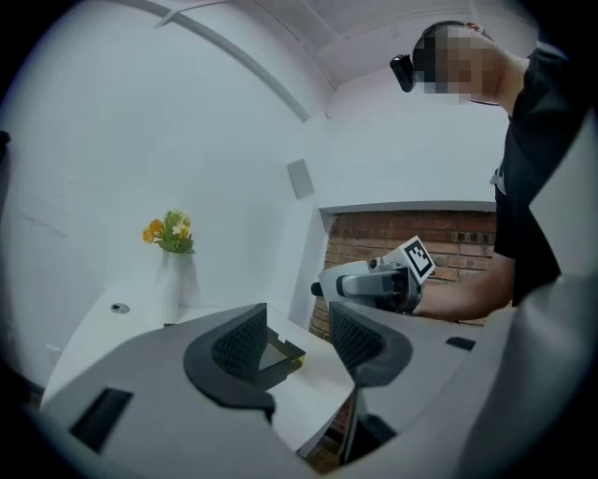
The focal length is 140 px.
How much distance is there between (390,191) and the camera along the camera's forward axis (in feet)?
1.894

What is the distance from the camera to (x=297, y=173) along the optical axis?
78.9 centimetres

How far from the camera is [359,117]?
806 mm

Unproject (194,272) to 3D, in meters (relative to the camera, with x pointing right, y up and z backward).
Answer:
(-0.417, -0.136, -0.493)

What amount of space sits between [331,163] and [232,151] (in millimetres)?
614

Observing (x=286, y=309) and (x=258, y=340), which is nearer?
(x=258, y=340)

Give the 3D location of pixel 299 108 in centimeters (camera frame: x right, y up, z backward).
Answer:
(1.5, 93.5, -78.8)

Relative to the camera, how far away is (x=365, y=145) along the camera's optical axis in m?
0.720

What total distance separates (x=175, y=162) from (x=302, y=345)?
84.8cm

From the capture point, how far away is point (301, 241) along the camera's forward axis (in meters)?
0.770

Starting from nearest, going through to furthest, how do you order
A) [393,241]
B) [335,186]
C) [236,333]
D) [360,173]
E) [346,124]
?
[236,333]
[393,241]
[360,173]
[335,186]
[346,124]

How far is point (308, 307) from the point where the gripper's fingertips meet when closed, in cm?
78.1

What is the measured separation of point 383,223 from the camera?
27.24 inches

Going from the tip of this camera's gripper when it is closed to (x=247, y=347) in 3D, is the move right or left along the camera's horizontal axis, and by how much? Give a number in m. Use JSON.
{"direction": "left", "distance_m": 0.037}

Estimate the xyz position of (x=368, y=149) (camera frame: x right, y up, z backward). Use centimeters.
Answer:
(42.2, 53.6, -70.2)

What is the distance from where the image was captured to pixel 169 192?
405 mm

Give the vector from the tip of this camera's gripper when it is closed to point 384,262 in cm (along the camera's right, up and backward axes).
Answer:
(14.7, 1.2, -11.6)

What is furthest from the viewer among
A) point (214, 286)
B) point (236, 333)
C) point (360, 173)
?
point (360, 173)

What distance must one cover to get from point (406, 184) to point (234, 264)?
0.879m

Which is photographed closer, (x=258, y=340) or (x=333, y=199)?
(x=258, y=340)

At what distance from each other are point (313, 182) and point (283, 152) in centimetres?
27.8

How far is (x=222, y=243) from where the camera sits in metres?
0.577

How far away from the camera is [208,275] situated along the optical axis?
0.535 m

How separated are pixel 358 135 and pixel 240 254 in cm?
103.5

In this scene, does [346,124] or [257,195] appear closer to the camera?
[257,195]

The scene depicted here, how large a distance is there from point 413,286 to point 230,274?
2.153ft

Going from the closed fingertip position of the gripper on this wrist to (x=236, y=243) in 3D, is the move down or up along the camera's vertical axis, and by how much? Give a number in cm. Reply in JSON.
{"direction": "up", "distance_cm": 3.4}
